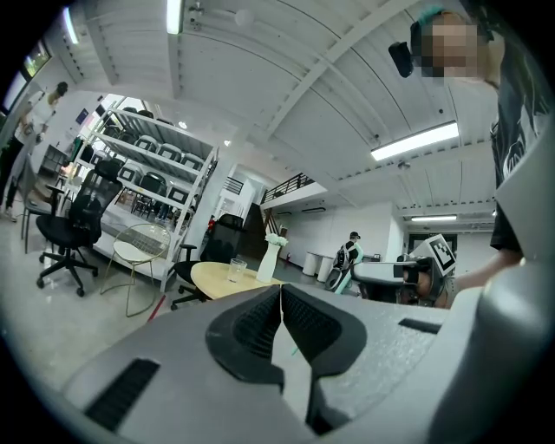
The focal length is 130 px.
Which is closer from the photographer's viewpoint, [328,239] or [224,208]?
[328,239]

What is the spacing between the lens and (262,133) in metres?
2.214

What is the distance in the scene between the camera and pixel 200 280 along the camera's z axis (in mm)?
463

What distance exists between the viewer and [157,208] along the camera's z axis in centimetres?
397.1

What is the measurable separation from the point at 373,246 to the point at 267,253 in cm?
329.1

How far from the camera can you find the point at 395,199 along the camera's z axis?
8.993 feet

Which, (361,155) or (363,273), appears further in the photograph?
(361,155)

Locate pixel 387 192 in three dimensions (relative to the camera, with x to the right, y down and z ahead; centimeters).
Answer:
(269.3, -71.8, 265.9)

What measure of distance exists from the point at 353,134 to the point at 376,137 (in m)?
0.375

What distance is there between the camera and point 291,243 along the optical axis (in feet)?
19.009

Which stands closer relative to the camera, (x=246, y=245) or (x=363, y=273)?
(x=363, y=273)

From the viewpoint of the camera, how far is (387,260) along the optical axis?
8.499 feet

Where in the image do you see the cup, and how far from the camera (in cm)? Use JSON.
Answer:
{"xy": [236, 270], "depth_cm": 58.1}

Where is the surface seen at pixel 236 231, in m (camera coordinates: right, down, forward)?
(-0.534, 0.129, 1.630)

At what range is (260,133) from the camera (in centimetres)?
219.8

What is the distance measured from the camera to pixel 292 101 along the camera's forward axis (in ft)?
4.637

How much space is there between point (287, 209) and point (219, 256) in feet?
16.419

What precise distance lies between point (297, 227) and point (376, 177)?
13.106 feet
